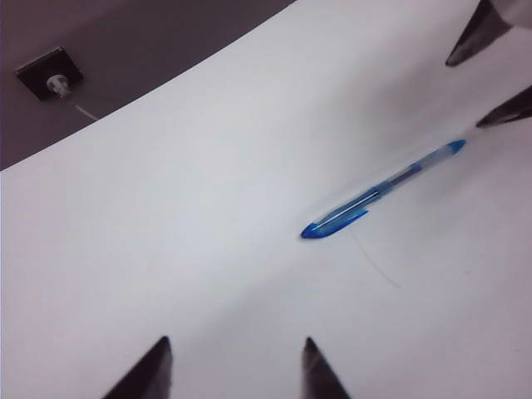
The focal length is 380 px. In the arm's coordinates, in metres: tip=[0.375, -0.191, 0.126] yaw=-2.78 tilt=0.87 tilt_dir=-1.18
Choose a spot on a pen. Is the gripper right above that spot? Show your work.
Pen: pixel (335, 220)
Going straight down, the gripper lands at: (264, 347)
Gap right in the picture ~ 0.050 m
Gap up in the picture ~ 0.089 m
Picture right, in the arm's axes = (cos(yaw), sin(yaw)) = (cos(-2.78), sin(-2.78)) = (-0.935, -0.354)
Picture up, in the arm's axes = (-sin(yaw), cos(yaw)) = (0.354, -0.935)
Move = gap right * picture right + gap up * picture up = 0.050 * (-0.935, -0.354) + 0.089 * (0.354, -0.935) = (-0.015, -0.101) m
Goal = tip + move = (0.375, -0.191) + (-0.015, -0.101) = (0.360, -0.292) m
Distance to move = sqrt((-0.015)**2 + (-0.101)**2) = 0.102 m
Lined up (within 0.02 m)? 0.102 >= 0.02, so no
